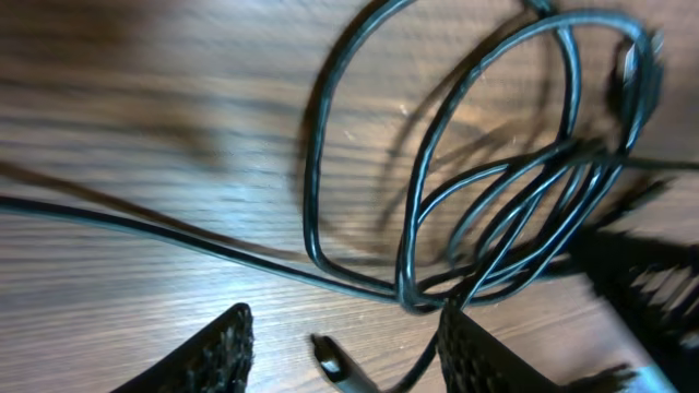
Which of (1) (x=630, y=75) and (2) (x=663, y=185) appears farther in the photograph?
(2) (x=663, y=185)

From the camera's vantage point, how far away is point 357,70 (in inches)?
3.95

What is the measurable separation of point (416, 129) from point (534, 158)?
0.207 feet

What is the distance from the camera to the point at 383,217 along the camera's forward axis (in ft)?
0.47

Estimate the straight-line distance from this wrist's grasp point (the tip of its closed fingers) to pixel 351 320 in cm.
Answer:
9.4

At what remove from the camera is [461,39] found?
0.345 feet

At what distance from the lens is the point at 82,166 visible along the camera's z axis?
9.1 centimetres

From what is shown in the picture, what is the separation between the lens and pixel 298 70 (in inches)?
3.73

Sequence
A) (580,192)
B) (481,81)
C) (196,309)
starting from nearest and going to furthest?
(481,81) < (196,309) < (580,192)

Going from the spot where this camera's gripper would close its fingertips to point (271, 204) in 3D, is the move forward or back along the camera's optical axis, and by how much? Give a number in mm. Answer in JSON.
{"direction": "forward", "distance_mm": 24}

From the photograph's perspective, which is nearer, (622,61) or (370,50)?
(370,50)

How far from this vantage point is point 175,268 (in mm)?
122

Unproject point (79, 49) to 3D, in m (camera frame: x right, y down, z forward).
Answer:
(-0.059, -0.032, 0.076)

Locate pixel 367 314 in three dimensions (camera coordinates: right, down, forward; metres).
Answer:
(0.009, 0.062, 0.186)

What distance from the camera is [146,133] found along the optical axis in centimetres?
9.2

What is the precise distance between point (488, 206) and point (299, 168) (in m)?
0.10

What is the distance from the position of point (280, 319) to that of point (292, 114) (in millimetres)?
101

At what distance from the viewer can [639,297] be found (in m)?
0.16

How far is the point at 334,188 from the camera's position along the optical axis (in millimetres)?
124

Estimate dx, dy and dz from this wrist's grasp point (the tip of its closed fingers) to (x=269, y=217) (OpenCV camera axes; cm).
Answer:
(-2.7, -2.7, 2.7)

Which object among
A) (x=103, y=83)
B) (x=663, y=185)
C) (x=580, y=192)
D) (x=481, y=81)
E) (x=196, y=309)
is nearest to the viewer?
(x=103, y=83)

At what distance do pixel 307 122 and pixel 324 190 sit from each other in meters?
0.03

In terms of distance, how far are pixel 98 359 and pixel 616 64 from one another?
0.23 metres

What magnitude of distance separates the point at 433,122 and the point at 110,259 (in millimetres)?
114

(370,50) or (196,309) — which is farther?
(196,309)

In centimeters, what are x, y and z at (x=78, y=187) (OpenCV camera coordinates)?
(-7.3, -0.3, 9.4)

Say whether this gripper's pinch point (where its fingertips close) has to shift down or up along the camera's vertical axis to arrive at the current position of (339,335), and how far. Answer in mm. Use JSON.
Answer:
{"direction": "down", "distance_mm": 40}
